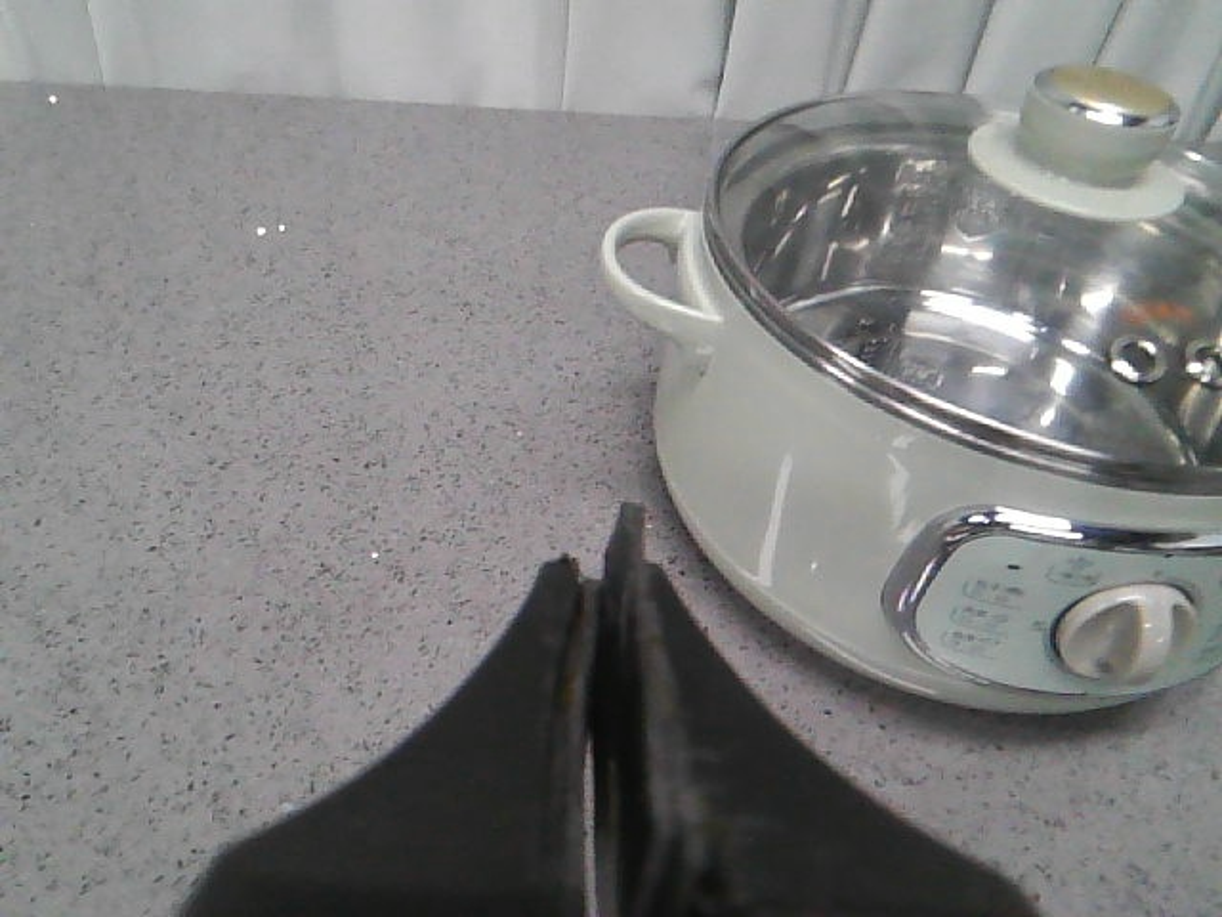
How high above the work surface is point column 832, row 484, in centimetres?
About 9.8 cm.
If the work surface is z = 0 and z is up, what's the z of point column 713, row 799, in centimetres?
About 23.7 cm.
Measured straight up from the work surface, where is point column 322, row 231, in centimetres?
About 0.0 cm.
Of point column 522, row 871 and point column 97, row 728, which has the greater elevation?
Point column 522, row 871.
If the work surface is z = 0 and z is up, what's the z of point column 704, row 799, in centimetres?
About 23.6 cm.
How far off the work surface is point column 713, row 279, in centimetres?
About 12.7 cm.
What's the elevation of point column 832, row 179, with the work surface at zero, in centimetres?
About 11.5 cm.
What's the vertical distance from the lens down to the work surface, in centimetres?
About 30.1 cm.
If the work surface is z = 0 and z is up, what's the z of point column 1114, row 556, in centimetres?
About 11.0 cm.
